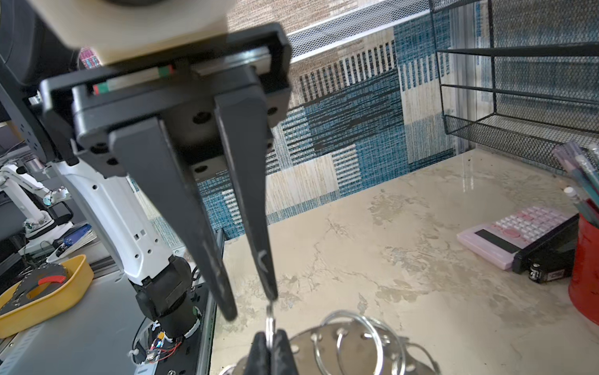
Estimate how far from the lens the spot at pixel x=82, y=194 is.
0.331 m
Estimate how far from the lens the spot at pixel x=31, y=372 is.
0.481 m
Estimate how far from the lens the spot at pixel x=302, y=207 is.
0.798 m
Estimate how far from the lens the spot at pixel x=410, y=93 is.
0.737 m
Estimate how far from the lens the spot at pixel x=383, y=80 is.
0.711 m
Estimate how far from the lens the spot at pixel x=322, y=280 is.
0.499 m
